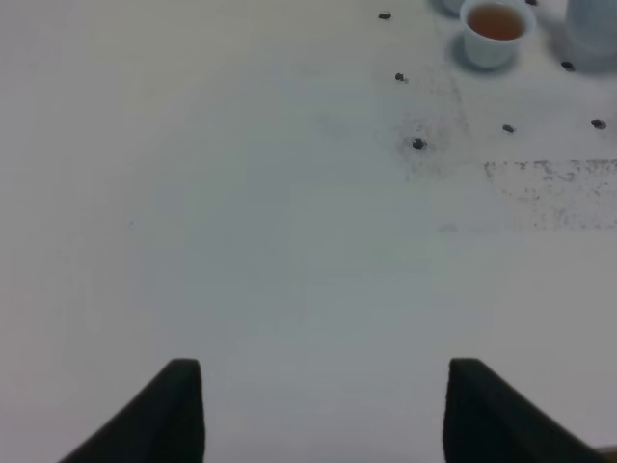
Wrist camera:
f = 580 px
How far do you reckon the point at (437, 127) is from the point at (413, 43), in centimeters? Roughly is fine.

Looks like 9cm.

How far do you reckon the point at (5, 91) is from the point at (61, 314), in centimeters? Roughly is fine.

Looks like 18cm.

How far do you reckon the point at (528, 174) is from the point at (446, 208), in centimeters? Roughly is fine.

Looks like 6cm.

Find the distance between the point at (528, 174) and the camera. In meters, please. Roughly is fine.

Depth: 0.37m.

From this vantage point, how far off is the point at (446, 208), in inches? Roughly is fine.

14in or so.

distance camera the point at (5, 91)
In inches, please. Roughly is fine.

I'd estimate 16in.

